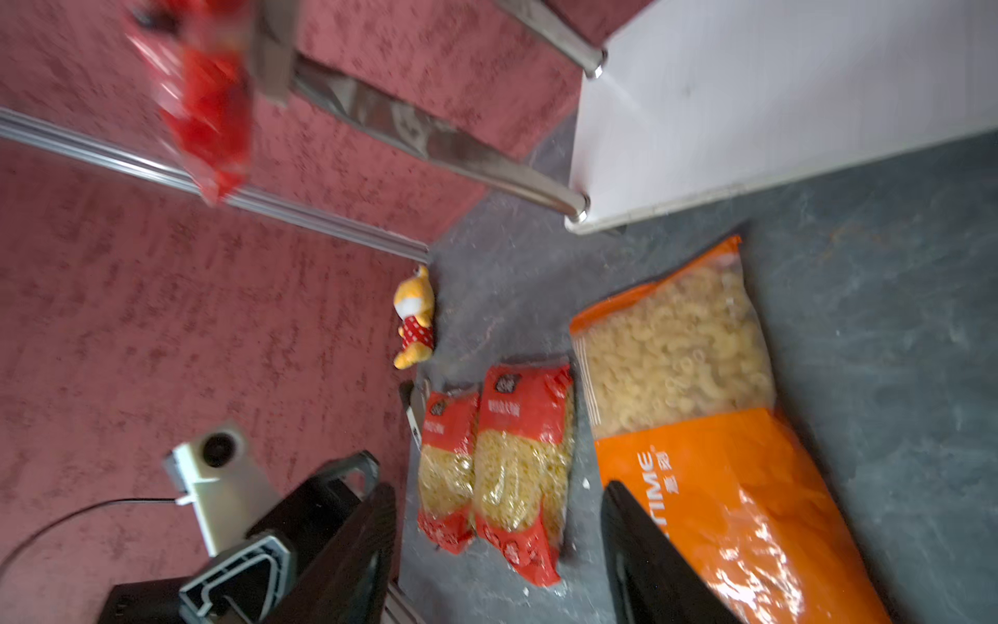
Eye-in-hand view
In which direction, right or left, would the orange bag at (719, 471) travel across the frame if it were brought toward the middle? left
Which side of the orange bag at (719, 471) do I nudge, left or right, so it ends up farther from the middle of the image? left
